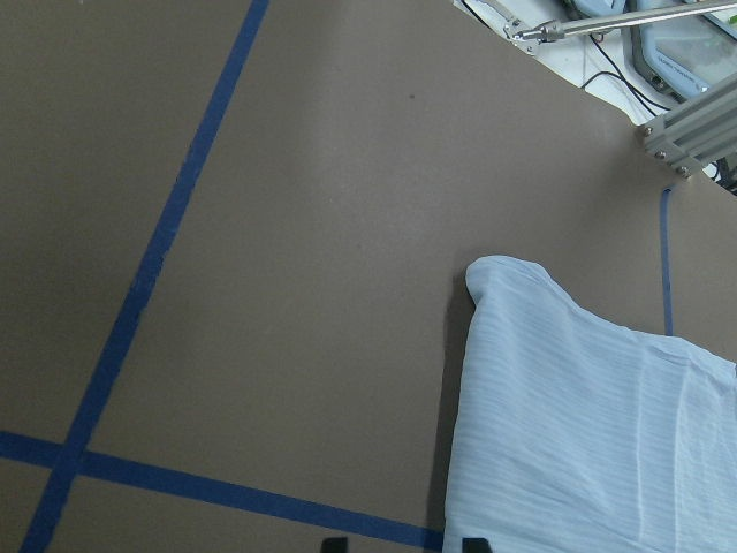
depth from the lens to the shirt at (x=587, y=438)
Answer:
approximately 37.0 centimetres
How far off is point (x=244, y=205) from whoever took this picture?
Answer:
approximately 30.1 centimetres
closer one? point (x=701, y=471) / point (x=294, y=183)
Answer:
point (x=294, y=183)
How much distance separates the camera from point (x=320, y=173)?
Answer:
approximately 33.2 centimetres
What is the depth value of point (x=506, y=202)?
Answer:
approximately 40.6 centimetres
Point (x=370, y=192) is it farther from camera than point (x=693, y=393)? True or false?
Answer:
false
